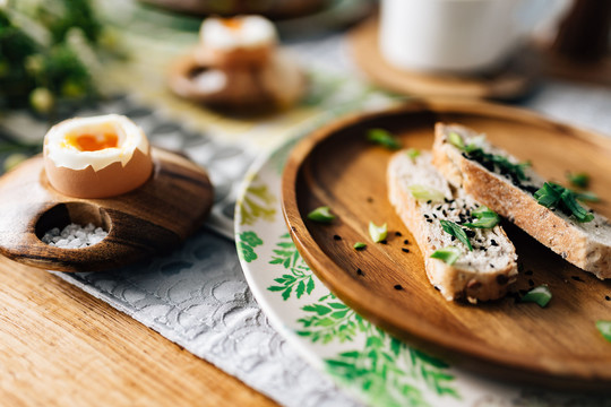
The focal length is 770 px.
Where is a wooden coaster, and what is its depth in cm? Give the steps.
Pixel: (437, 84)
Edge pixels: (353, 54), (527, 88)
Size in the image = √((527 - 353)² + (88 - 54)²) = 177 px
True size ≈ 10.9 cm
Distance = focal length × true size / size in the image = 770 × 10.9 / 177 = 47.4 cm
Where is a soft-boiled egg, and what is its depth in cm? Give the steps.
Pixel: (96, 156)
Edge pixels: (44, 157), (149, 155)
Size in the image = √((149 - 44)² + (157 - 155)²) = 105 px
True size ≈ 4.4 cm
Distance = focal length × true size / size in the image = 770 × 4.4 / 105 = 32.3 cm
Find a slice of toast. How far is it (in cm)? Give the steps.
Pixel: (432, 237)
Edge pixels: (393, 156), (499, 297)
Size in the image = √((499 - 393)² + (297 - 156)²) = 176 px
True size ≈ 7.3 cm
Distance = focal length × true size / size in the image = 770 × 7.3 / 176 = 31.9 cm
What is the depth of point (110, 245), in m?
0.31
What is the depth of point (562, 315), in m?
0.30
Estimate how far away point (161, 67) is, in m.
0.49
